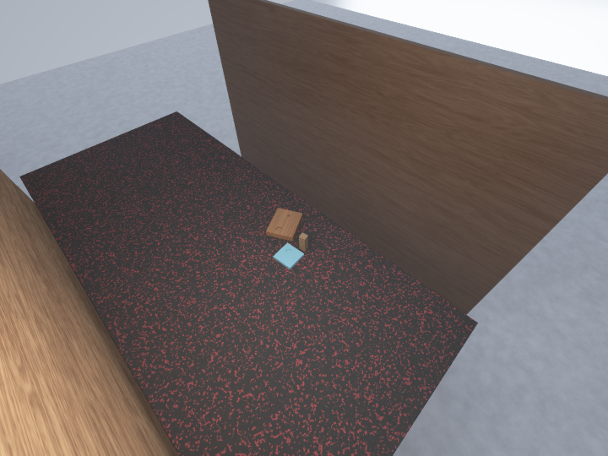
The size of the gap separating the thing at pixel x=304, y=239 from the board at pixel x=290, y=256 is 1.1 cm.
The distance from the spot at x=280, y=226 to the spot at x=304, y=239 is 12.0 cm.
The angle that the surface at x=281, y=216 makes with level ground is 0°.
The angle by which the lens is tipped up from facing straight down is 40°.
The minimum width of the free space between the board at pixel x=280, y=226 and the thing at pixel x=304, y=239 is 3.3 cm.
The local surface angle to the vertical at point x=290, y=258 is 89°.
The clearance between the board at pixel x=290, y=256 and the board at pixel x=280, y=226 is 1.6 cm.
